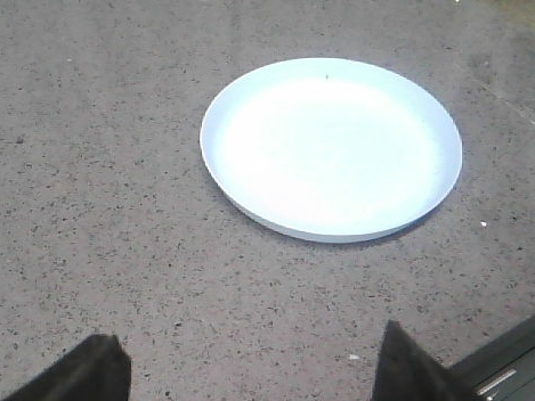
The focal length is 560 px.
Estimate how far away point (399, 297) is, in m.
0.330
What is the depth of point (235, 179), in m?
0.383
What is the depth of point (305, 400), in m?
0.293
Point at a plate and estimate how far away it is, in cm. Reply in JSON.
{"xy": [332, 150], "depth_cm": 40.3}
